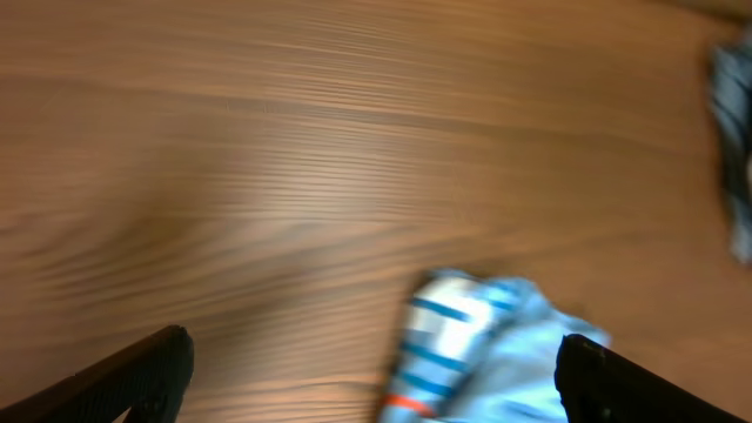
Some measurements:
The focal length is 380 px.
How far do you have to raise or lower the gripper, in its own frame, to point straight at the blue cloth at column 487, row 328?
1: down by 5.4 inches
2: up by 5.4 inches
1: down by 5.4 inches
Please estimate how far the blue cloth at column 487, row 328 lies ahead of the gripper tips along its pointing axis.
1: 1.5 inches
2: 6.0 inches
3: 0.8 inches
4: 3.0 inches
2: 6.0 inches
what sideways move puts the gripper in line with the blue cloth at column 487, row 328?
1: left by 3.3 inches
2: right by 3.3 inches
2: right by 3.3 inches
